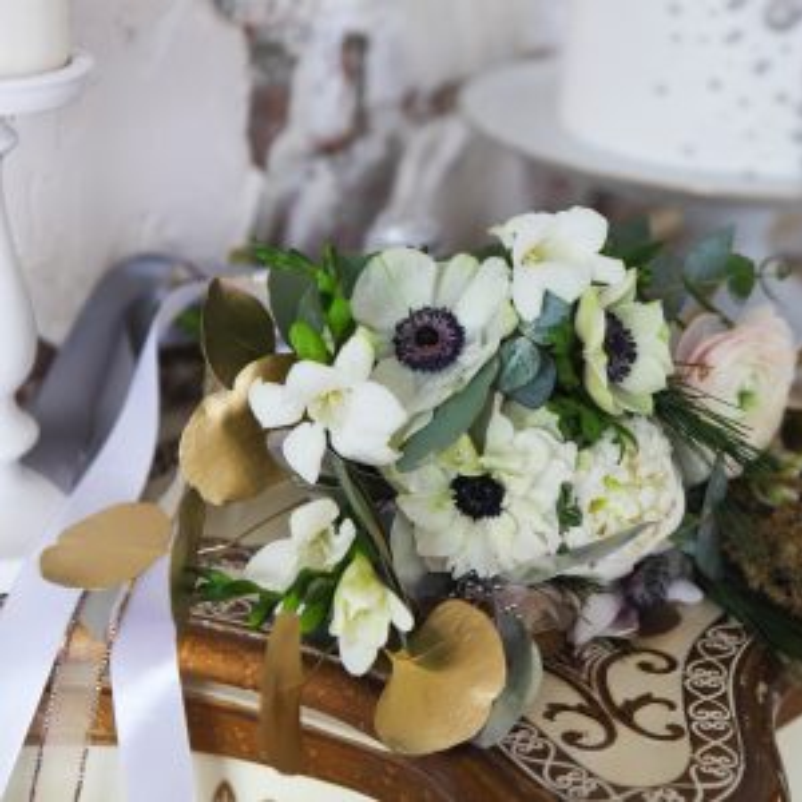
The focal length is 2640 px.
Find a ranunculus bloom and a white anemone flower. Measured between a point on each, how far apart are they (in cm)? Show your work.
Ranunculus bloom: pixel (739, 375), depth ≈ 105.4 cm
White anemone flower: pixel (431, 324), depth ≈ 98.0 cm
Difference in the image plane ≈ 11.9 cm
Depth difference = 105.4 − 98.0 = 7.4 cm
Straight-line distance = √(difference in the image plane² + depth difference²) = √(11.9² + 7.4²) = 14.0 cm
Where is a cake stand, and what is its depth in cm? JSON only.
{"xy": [733, 193], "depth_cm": 129.7}
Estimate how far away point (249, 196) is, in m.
1.320
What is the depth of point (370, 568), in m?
0.975
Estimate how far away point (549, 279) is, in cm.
97.2
